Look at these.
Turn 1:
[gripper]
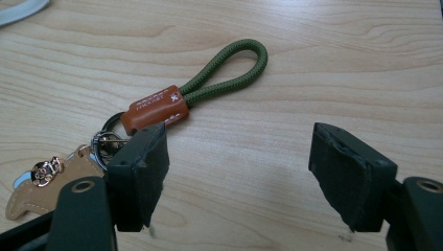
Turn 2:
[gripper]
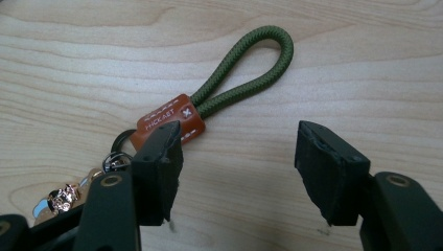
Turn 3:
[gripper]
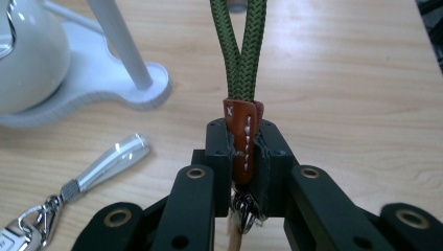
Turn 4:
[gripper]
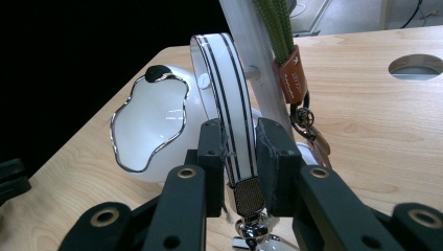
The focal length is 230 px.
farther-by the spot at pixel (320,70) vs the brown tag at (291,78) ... 182 mm.
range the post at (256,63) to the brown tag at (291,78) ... 24 mm.
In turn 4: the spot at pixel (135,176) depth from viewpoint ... 228 mm.
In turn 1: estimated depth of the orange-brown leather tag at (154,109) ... 137 mm.
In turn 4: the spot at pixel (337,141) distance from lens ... 237 mm.
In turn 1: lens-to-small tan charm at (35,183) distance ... 131 mm.
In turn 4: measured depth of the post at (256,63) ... 135 mm.
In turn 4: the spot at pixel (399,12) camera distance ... 1258 mm.
